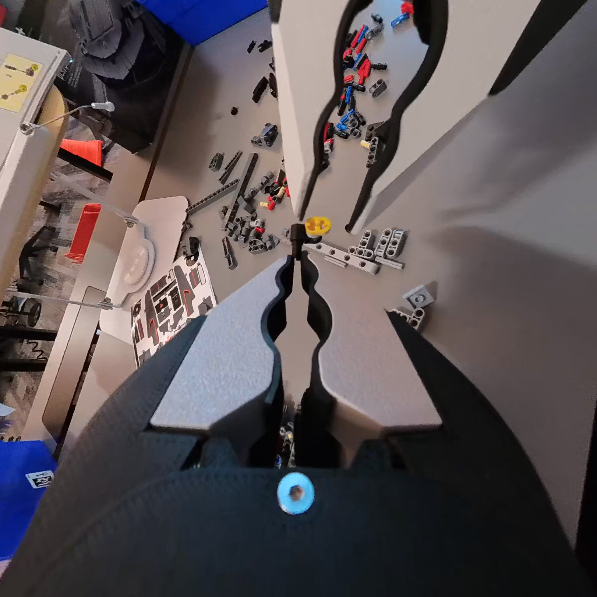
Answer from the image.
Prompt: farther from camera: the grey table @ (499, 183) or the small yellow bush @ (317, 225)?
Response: grey table

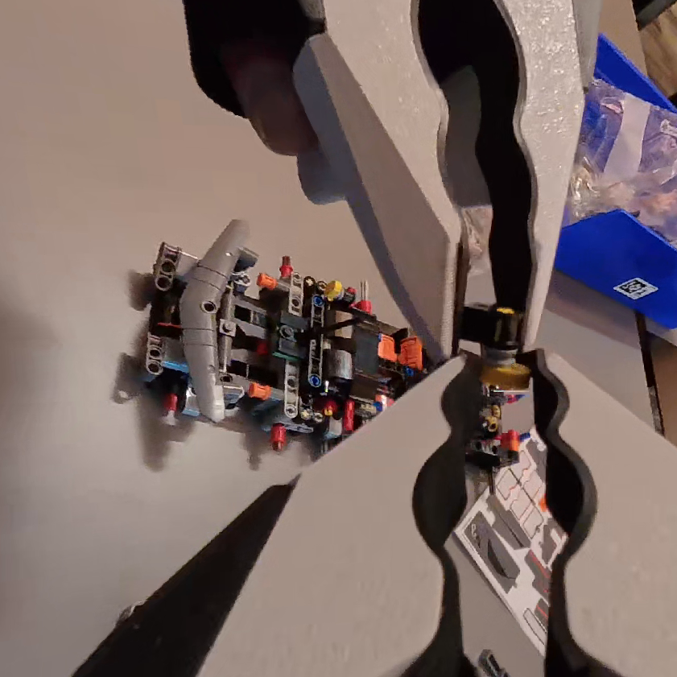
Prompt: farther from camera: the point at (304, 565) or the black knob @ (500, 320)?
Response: black knob @ (500, 320)

